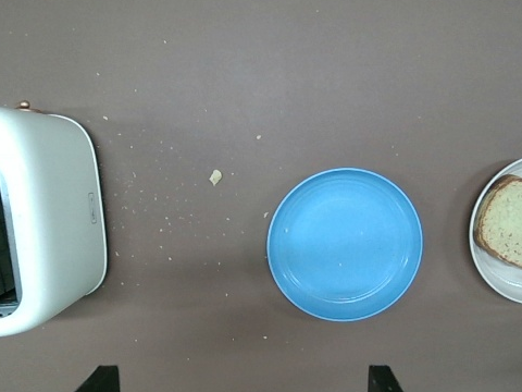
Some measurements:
Relative to the photo, should the blue plate at <345, 245> be pushed down or up so it arrives at the toaster?

Up

gripper too close to the blue plate at <345, 245>. which way should it move sideways, left or right?

Left

To get to the toaster, must the blue plate at <345, 245> move right or left in the picture?

Left

